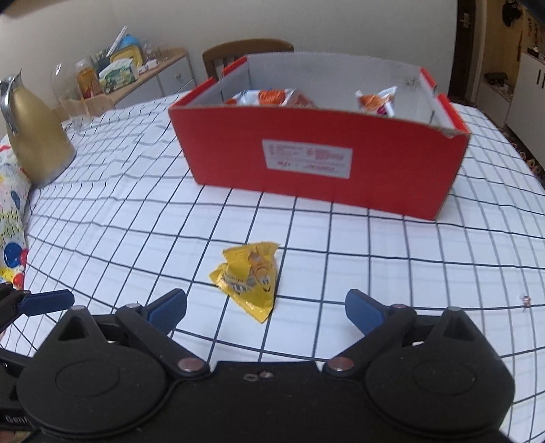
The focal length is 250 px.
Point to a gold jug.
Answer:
(35, 136)

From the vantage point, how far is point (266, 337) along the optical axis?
179 mm

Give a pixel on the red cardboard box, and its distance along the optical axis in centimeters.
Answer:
[327,163], 21.2 centimeters

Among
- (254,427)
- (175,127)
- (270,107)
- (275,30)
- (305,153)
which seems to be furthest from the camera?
(275,30)

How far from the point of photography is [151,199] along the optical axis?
0.975 feet

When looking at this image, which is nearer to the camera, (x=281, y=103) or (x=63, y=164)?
(x=281, y=103)

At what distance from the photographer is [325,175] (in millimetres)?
225

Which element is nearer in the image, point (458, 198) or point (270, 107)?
point (270, 107)

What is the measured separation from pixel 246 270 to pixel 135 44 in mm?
1189

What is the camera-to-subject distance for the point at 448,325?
7.0 centimetres

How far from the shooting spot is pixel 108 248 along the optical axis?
0.256 m

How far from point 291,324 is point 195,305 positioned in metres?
0.082

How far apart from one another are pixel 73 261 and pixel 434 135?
400 millimetres

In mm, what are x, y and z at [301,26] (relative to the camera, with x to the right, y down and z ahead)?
(148, -876, 808)

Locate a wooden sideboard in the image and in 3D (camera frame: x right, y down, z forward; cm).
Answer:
(150, 73), at (-45.5, -61.8, 76.4)

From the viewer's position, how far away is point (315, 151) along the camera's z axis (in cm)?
20.6

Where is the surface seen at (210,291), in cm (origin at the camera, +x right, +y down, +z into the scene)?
(-4.8, 5.0, 20.9)

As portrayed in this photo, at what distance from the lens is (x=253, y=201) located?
0.268 metres

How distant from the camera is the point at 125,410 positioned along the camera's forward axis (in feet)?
0.118

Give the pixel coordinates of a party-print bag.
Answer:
(12, 218)

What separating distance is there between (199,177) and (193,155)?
35 mm
